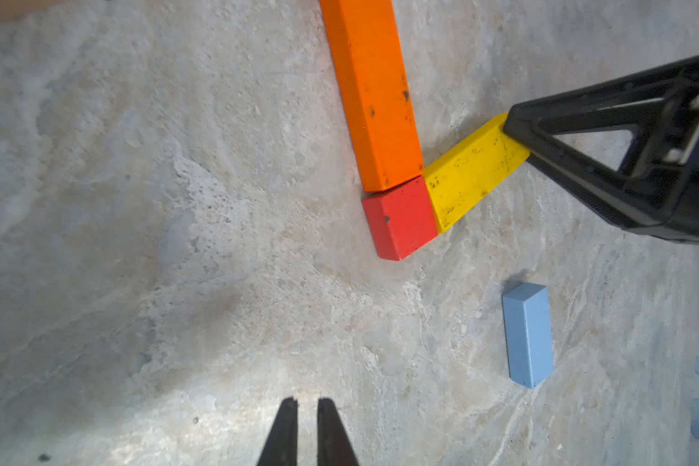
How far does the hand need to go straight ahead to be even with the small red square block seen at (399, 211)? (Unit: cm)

7.1

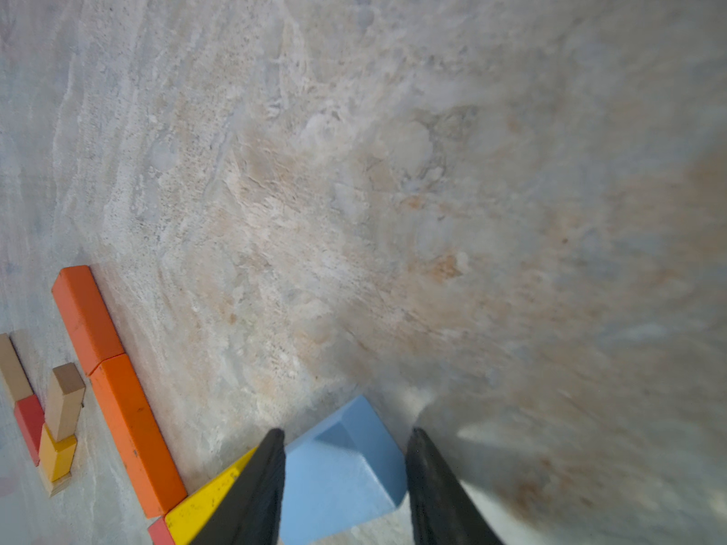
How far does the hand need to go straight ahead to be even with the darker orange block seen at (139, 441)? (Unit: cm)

5.3

